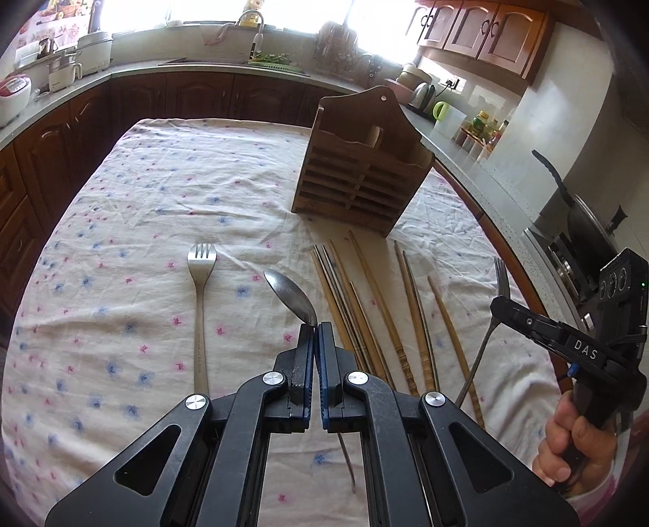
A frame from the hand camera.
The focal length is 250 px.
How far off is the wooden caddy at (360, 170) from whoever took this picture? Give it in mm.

272

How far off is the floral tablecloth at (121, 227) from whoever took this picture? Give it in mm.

225

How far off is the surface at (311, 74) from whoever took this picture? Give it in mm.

1099

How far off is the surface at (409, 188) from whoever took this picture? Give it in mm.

284

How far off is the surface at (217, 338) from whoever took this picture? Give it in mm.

191

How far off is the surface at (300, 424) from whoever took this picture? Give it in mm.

66

